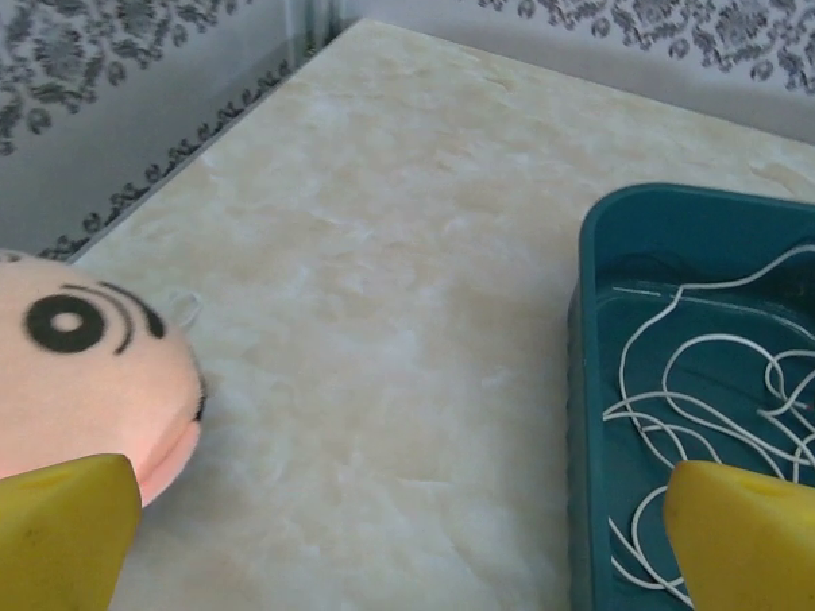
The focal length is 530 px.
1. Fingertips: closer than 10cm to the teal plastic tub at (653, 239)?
no
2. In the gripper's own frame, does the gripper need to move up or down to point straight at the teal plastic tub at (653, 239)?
down
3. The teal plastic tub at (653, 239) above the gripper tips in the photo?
yes
